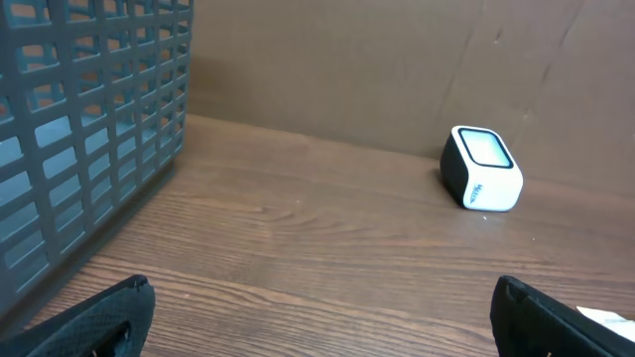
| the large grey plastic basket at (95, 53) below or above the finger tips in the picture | above |
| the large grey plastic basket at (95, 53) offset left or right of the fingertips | left 15.7 centimetres |
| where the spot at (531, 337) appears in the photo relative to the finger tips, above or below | below |
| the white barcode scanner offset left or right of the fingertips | right 23.2 centimetres |
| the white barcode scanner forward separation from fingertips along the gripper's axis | 34.3 centimetres |
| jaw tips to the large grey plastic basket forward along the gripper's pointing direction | 17.0 centimetres |
